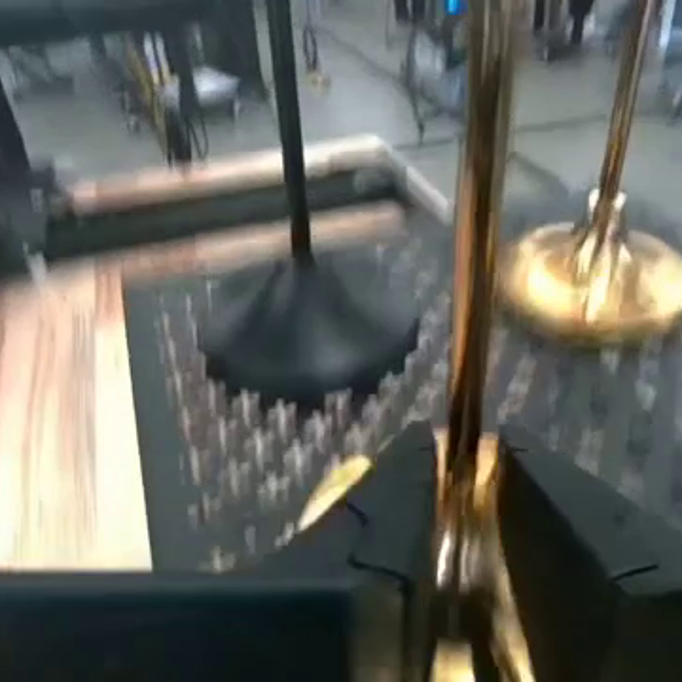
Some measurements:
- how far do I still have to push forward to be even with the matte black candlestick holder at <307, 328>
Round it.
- 7 cm
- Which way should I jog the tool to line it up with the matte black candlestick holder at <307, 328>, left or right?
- Left
